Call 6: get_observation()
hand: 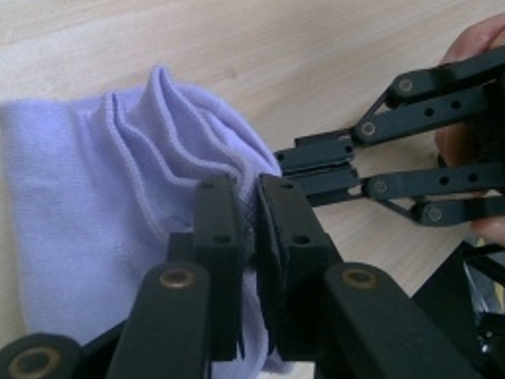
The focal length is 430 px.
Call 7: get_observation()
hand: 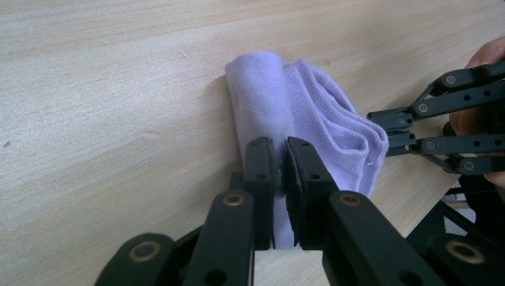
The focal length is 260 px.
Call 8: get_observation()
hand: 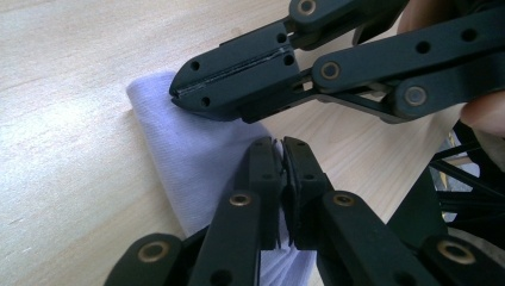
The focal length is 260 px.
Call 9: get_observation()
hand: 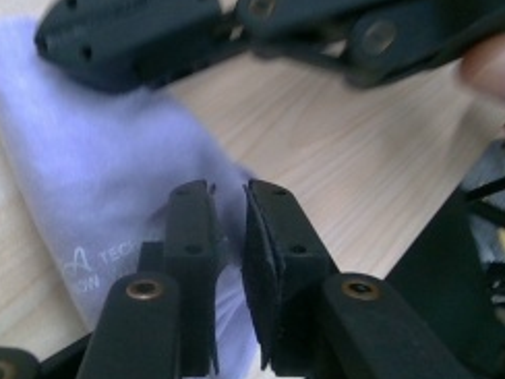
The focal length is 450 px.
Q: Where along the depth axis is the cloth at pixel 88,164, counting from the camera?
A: ~8.5 cm.
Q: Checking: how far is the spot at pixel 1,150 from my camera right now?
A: ~11.3 cm.
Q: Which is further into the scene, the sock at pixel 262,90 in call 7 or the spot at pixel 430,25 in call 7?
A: The spot at pixel 430,25 in call 7.
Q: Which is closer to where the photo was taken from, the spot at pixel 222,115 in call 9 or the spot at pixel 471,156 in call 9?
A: The spot at pixel 222,115 in call 9.
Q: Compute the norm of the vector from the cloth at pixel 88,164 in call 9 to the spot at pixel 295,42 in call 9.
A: ~4.8 cm.
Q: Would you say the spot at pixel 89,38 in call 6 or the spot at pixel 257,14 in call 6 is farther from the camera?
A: The spot at pixel 257,14 in call 6.
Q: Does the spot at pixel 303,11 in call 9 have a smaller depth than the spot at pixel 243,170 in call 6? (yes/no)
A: Yes.
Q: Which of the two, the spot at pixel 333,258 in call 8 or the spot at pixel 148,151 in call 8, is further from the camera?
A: The spot at pixel 148,151 in call 8.
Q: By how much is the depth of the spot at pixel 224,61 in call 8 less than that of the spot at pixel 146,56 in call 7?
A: 4.7 cm.
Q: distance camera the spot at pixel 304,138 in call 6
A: ~14.2 cm.
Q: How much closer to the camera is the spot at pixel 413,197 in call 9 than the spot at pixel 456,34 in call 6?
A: 9.7 cm.
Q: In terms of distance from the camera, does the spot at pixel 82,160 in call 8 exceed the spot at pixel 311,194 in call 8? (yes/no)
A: Yes.
